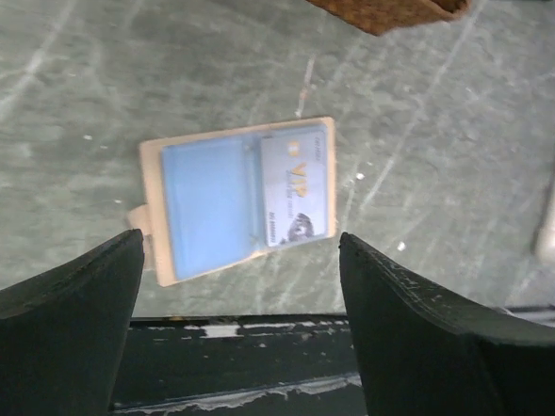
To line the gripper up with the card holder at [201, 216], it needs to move 1.3 inches left.
